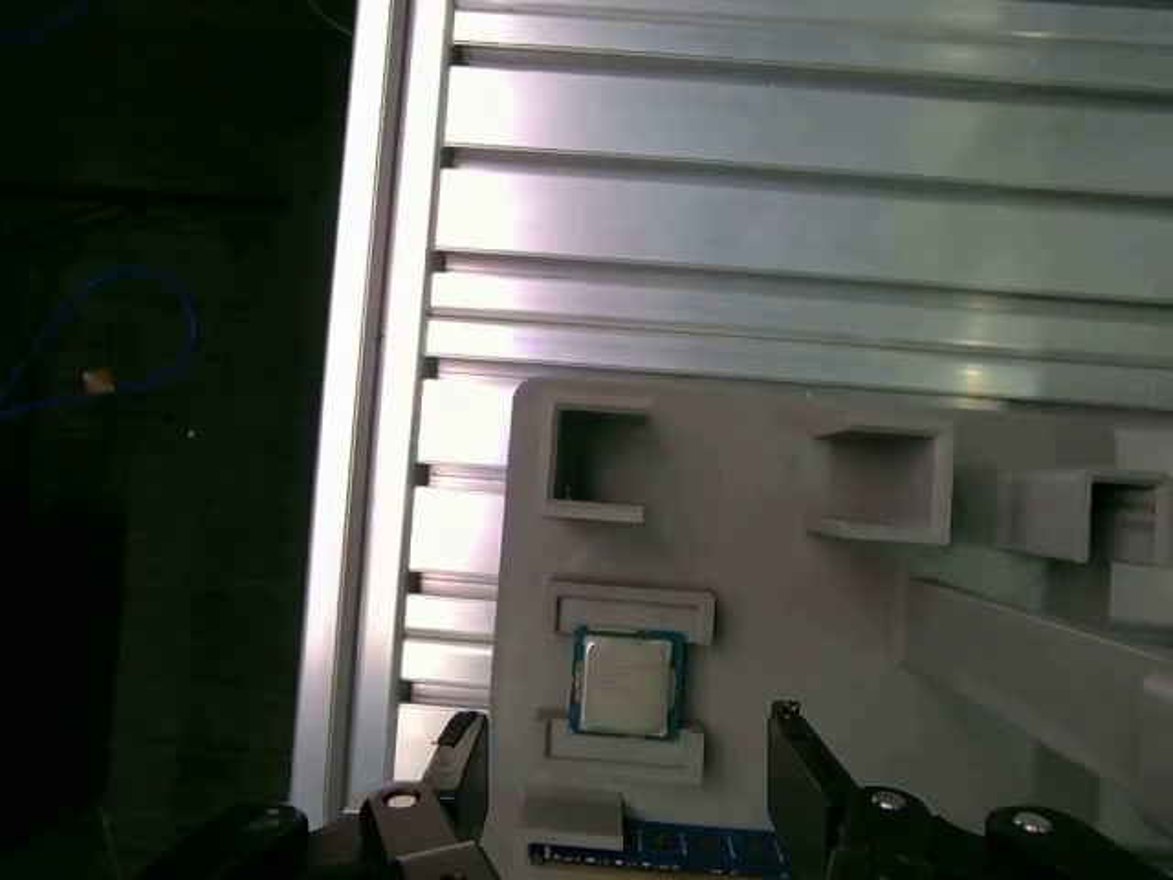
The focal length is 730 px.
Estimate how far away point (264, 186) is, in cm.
115.2
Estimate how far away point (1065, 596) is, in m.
0.26
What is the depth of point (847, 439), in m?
0.25
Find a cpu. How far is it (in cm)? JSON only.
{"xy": [624, 681], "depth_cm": 24.3}
